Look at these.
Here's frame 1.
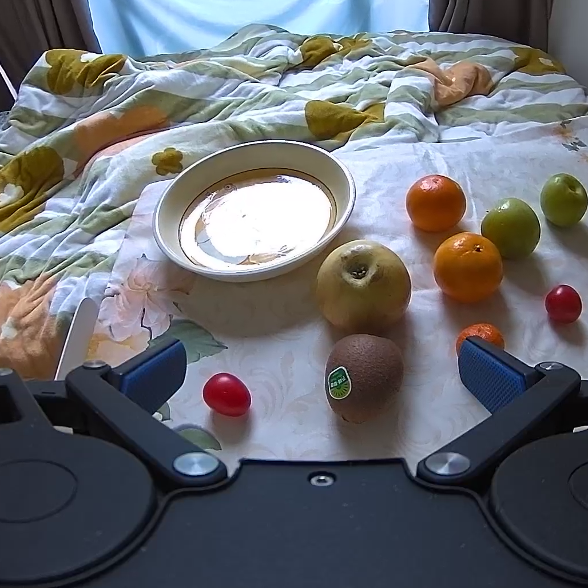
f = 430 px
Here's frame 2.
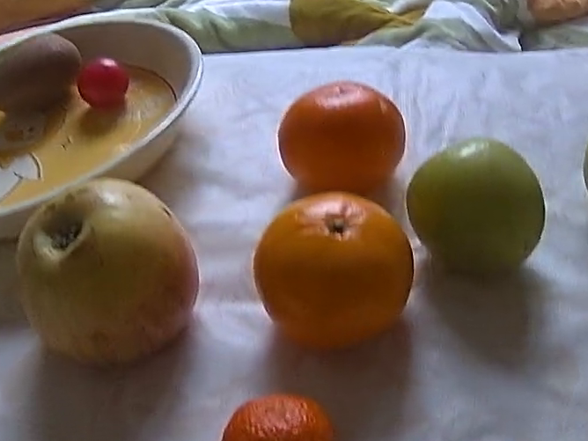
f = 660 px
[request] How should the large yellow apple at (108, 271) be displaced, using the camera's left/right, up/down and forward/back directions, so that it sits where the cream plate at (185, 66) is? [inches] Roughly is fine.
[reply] right: 0 / up: 5 / forward: 5
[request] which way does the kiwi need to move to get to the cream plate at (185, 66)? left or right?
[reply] right
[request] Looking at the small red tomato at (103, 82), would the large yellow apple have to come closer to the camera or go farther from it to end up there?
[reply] farther
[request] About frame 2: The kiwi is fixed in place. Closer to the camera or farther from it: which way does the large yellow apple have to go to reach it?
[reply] farther
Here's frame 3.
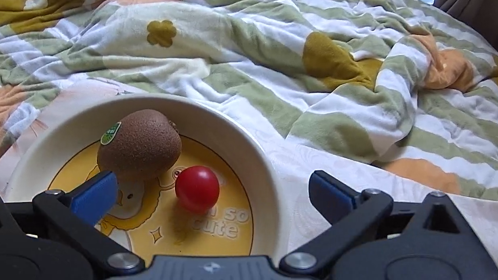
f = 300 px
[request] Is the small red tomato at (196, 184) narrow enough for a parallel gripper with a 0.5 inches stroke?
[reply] Nope
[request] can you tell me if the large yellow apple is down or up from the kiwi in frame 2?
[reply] down
